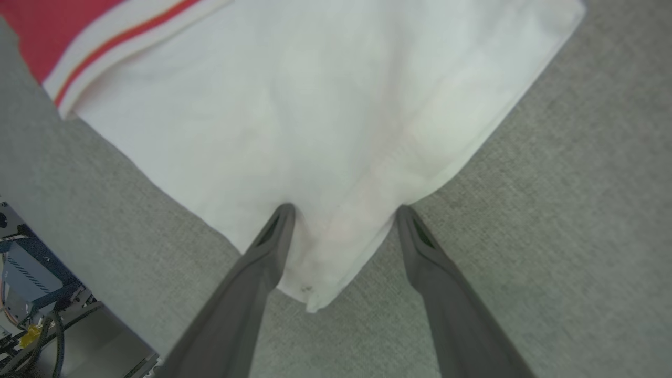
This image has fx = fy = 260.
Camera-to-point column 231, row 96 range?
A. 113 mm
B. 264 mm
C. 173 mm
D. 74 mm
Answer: A
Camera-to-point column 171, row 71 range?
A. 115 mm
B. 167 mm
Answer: A
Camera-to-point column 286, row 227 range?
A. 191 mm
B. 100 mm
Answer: B
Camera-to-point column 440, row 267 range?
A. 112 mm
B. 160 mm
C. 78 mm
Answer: C
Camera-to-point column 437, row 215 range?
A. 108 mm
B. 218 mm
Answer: A
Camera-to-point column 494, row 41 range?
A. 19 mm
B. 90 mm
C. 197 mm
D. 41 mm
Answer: B
